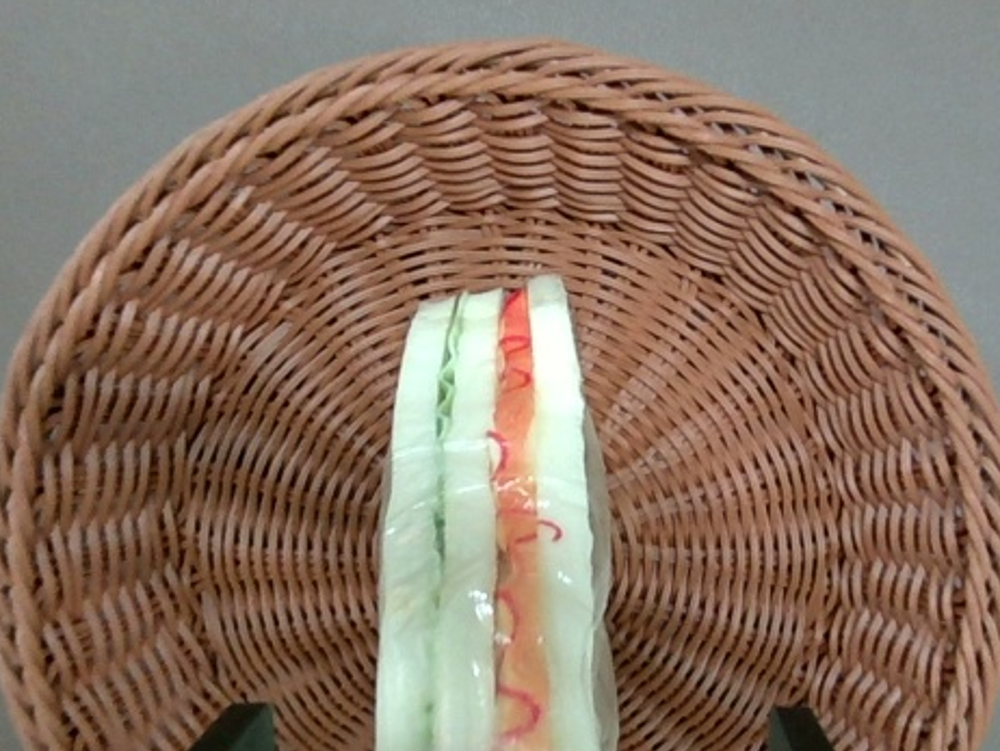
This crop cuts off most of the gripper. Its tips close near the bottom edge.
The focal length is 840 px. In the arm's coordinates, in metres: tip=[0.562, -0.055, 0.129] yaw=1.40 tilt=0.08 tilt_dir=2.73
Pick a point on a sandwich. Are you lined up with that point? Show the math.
Sandwich: pixel (492, 594)
Where the gripper would land: (528, 712)
Error right in the picture ≈ -0.007 m
Error up in the picture ≈ 0.023 m
Picture right, in the arm's axes = (cos(yaw), sin(yaw)) = (cos(1.40), sin(1.40)) = (0.170, 0.985)
Picture up, in the arm's axes = (-sin(yaw), cos(yaw)) = (-0.985, 0.170)
Move = error right × picture right + error up × picture up = -0.007 × (0.170, 0.985) + 0.023 × (-0.985, 0.170) = (-0.024, -0.003) m
New position = tip + move = (0.562, -0.055) + (-0.024, -0.003) = (0.538, -0.058) m
Length of the move = √((-0.024)² + (-0.003)²) = 0.024 m
Lined up (within 0.02 m)? 0.024 ≥ 0.02, so no
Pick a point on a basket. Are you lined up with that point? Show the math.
Basket: pixel (823, 351)
Where the gripper would land: (528, 712)
Error right in the picture ≈ 0.088 m
Error up in the picture ≈ 0.074 m
Picture right, in the arm's axes = (cos(yaw), sin(yaw)) = (cos(1.40), sin(1.40)) = (0.170, 0.985)
Picture up, in the arm's axes = (-sin(yaw), cos(yaw)) = (-0.985, 0.170)
Move = error right × picture right + error up × picture up = 0.088 × (0.170, 0.985) + 0.074 × (-0.985, 0.170) = (-0.058, 0.099) m
New position = tip + move = (0.562, -0.055) + (-0.058, 0.099) = (0.504, 0.044) m
Length of the move = √((-0.058)² + 0.099²) = 0.115 m
Lined up (within 0.02 m)? 0.115 ≥ 0.02, so no
